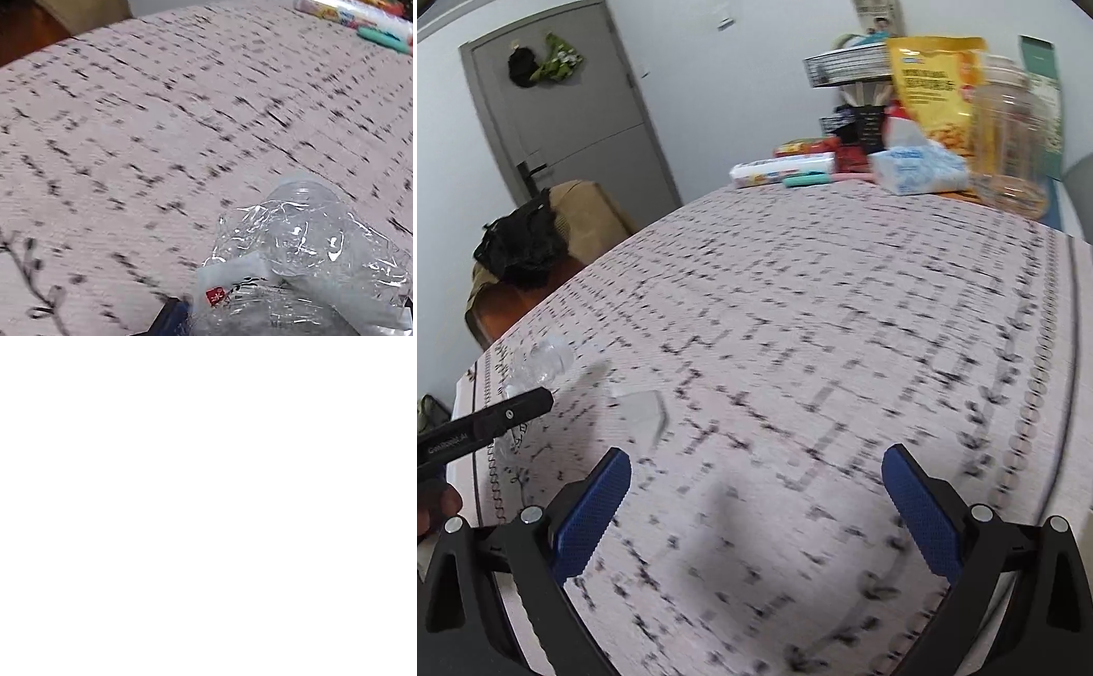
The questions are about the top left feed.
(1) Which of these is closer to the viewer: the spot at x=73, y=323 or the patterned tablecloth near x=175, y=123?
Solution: The nearer one is the spot at x=73, y=323.
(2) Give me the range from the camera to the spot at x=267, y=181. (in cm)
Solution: 21 centimeters, roughly.
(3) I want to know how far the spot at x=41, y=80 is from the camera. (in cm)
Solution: About 28 centimeters.
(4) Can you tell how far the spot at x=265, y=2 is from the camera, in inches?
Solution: 21 inches, roughly.
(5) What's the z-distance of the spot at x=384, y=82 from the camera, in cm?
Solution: Depth: 37 centimeters.
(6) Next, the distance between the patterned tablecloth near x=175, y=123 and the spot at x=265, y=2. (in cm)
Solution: It's about 40 centimeters.
